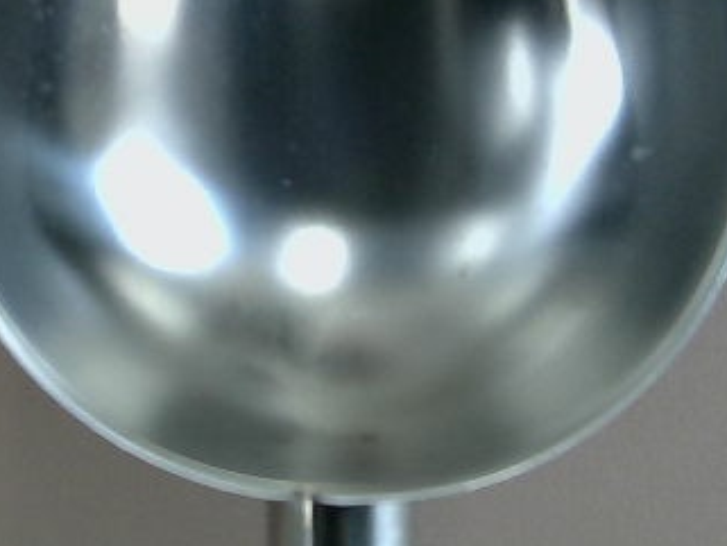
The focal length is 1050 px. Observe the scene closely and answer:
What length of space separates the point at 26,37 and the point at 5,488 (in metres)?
0.130

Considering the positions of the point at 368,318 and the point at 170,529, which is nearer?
the point at 368,318

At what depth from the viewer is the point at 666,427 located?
0.778ft

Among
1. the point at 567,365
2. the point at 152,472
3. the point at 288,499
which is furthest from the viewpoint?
the point at 152,472

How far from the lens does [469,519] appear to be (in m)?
0.238

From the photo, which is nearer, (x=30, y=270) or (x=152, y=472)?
(x=30, y=270)

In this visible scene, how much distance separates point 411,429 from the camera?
13.0 cm

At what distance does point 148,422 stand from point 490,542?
0.132 metres

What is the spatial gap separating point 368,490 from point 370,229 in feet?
0.112

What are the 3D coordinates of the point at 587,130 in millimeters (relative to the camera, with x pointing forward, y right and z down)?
(142, 29, -19)

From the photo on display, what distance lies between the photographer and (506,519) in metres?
0.239

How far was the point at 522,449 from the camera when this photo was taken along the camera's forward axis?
0.135 metres

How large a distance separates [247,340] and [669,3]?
78 millimetres

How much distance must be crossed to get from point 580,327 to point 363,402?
0.103ft

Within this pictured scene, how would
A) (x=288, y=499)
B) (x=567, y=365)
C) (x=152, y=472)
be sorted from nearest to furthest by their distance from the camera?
(x=288, y=499), (x=567, y=365), (x=152, y=472)

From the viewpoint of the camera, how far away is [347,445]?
127mm

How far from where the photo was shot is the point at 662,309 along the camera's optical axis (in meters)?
0.150

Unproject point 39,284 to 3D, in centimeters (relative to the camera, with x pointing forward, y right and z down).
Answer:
(12.7, -4.0, 0.2)

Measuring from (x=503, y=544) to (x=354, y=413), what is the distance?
12.2cm

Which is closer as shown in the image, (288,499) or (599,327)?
(288,499)

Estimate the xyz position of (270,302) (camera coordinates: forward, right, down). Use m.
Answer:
(0.132, -0.012, 0.004)

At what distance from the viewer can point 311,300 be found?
0.133 meters

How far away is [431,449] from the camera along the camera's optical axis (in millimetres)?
130
